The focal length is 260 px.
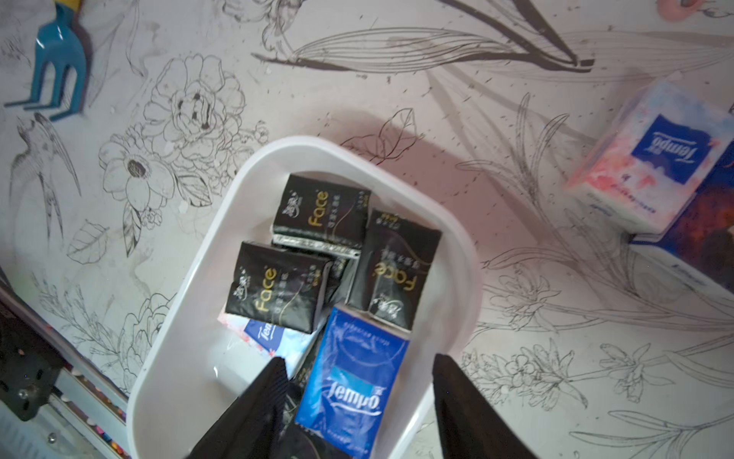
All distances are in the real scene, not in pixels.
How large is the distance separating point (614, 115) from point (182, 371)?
37.3cm

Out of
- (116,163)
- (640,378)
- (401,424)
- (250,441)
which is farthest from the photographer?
(116,163)

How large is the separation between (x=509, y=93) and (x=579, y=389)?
0.21 metres

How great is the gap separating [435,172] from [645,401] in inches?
8.08

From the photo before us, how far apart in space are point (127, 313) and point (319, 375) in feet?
0.75

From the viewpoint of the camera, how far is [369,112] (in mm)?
217

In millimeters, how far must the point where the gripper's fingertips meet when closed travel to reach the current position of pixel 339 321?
69

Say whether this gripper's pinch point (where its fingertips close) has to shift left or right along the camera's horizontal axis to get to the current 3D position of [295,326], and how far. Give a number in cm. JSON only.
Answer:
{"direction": "left", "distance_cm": 4.3}

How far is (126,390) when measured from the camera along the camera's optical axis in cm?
25.5

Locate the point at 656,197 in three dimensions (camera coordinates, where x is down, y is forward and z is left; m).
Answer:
(-0.016, 0.154, -0.177)

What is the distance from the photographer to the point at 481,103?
0.20 m

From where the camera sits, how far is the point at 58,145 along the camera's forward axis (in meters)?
0.28

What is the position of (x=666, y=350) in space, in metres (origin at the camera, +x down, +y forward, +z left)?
(0.079, 0.174, -0.207)

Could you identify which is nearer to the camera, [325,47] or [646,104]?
[646,104]

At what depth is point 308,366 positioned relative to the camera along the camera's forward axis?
0.632ft

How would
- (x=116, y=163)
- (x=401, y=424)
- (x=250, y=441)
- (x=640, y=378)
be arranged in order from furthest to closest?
(x=116, y=163) → (x=640, y=378) → (x=401, y=424) → (x=250, y=441)

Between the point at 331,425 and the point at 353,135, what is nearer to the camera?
the point at 331,425

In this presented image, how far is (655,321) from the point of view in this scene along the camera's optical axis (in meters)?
0.18

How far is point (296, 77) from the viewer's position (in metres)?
0.23

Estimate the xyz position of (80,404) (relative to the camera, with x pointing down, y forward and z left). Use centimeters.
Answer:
(17.2, 26.4, 28.7)

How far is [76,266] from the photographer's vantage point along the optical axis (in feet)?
0.89

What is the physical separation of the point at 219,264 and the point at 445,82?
215mm

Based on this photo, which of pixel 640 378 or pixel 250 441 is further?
pixel 640 378

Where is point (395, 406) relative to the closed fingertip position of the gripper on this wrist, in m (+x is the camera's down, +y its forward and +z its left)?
(0.058, 0.071, -0.021)

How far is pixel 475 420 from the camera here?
6.6 cm

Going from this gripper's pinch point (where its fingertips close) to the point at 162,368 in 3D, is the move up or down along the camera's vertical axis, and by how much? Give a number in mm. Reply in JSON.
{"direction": "down", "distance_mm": 46}

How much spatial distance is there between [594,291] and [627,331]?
1.26 inches
